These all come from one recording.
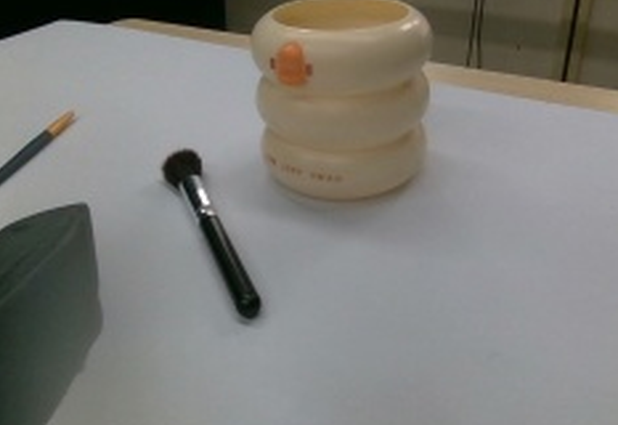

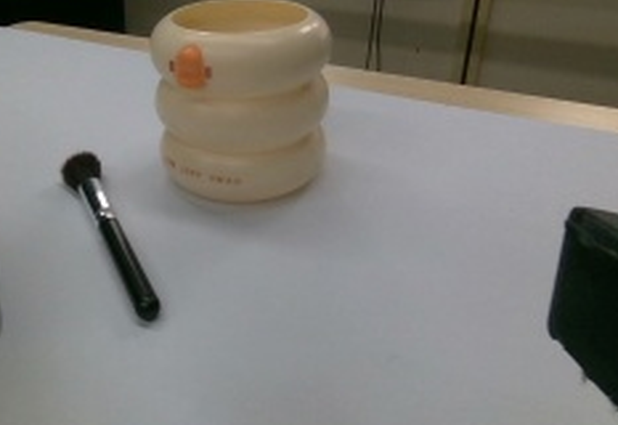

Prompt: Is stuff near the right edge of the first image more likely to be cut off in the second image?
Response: No.

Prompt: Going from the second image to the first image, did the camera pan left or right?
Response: Left.

